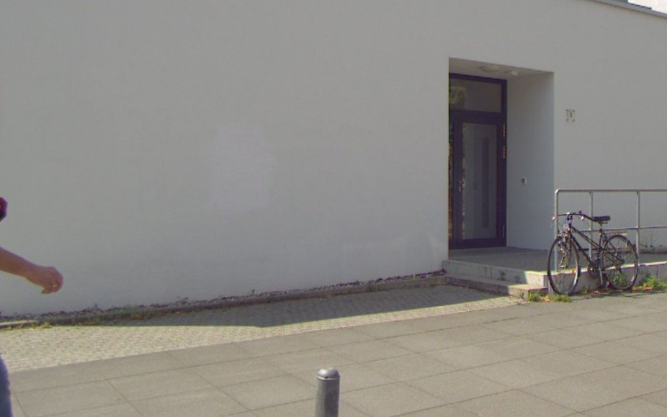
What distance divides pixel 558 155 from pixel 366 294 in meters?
5.00

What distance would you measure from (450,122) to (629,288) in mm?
4150

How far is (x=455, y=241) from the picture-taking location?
11.8 m

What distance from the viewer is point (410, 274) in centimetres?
932

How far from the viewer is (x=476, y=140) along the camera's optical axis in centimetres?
1300

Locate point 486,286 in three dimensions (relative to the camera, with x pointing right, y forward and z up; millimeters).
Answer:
(1903, 8686, -914)

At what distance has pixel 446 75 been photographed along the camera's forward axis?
494 inches

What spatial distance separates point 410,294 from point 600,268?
2578mm

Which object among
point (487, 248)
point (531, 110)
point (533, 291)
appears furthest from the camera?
point (531, 110)

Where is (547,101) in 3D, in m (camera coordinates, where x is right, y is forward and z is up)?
(3.52, 11.40, 1.69)

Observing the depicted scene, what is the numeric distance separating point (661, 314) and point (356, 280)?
3.58m

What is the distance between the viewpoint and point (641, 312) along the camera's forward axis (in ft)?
23.7

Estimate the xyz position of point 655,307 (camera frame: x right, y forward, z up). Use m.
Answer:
(3.50, 7.53, -1.02)

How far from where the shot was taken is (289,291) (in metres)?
8.37

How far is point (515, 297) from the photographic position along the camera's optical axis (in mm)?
7995

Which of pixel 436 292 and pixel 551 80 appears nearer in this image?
pixel 436 292

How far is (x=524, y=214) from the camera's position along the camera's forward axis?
467 inches

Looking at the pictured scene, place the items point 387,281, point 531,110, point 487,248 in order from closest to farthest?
1. point 387,281
2. point 487,248
3. point 531,110

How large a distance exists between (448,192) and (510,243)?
1.30 m

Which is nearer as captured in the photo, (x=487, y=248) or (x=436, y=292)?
(x=436, y=292)

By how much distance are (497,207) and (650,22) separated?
14.7ft

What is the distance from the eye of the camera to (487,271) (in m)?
9.29

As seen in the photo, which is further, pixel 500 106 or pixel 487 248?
pixel 500 106
